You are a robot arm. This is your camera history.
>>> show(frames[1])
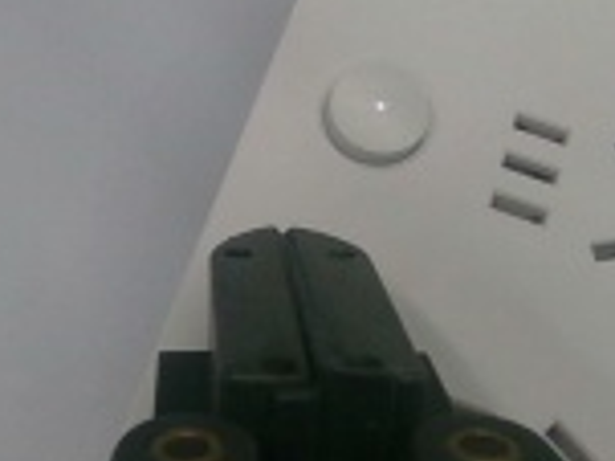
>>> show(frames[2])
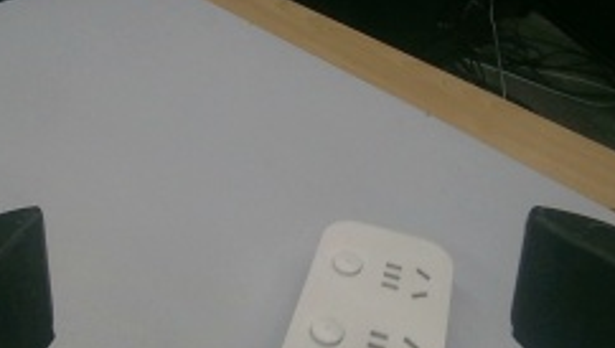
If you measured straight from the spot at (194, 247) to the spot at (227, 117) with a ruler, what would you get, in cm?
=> about 13.1 centimetres
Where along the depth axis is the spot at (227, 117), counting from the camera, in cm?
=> about 40.9 centimetres
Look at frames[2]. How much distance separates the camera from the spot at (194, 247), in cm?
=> about 30.9 centimetres
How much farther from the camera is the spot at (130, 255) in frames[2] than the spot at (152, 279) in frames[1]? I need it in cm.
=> 15.5 centimetres
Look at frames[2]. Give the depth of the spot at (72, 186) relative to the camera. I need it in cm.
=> about 33.2 centimetres
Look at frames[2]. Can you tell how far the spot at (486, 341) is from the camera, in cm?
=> about 29.0 centimetres
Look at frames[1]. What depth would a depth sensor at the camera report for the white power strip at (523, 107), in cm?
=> about 12.7 centimetres
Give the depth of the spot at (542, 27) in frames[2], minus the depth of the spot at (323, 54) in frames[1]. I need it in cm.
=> 221.0 centimetres
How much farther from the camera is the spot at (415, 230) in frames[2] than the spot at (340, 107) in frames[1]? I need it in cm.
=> 22.3 centimetres
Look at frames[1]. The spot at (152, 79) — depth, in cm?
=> about 15.6 centimetres
